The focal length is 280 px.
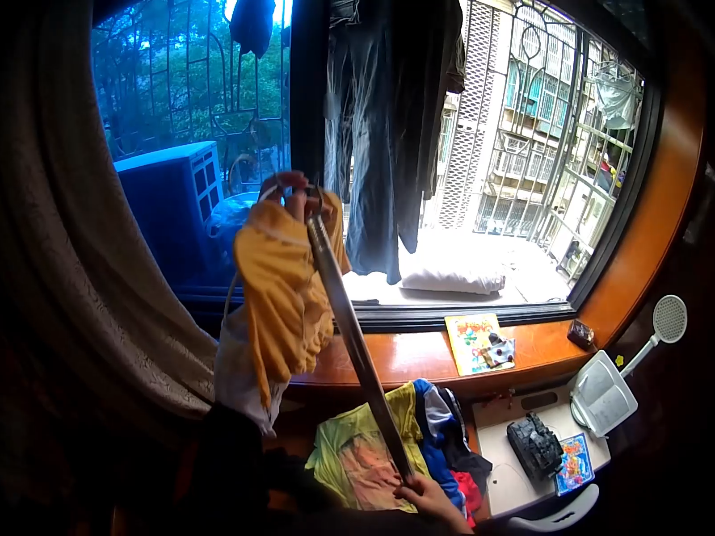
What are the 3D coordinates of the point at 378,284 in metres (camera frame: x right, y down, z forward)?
(0.077, 0.061, 1.009)

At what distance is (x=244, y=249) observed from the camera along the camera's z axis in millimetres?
195

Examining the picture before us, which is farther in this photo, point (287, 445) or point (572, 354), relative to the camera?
point (572, 354)

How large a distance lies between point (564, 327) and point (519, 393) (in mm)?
344

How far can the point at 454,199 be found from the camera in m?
8.302

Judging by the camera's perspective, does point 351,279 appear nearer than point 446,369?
No

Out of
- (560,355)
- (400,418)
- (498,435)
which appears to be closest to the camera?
(400,418)

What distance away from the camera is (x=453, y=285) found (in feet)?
3.288

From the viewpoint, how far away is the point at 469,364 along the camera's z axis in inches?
30.19

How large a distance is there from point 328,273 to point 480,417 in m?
0.793

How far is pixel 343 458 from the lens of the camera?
57.6 cm

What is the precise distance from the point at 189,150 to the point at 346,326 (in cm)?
89.0

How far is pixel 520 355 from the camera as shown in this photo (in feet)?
2.583

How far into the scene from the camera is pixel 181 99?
159.53 inches

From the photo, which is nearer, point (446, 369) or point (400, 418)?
point (400, 418)

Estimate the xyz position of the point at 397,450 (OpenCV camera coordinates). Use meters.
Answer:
(0.063, 0.284, 0.359)

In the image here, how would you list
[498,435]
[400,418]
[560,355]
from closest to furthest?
[400,418]
[498,435]
[560,355]

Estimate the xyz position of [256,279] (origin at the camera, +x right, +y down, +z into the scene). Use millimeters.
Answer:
(-77, 9, 202)

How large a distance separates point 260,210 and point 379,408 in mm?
297

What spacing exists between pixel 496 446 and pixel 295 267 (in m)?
0.871

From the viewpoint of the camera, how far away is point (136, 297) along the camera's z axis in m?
0.427

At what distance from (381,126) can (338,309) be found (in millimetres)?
557

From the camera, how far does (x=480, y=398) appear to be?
813 millimetres
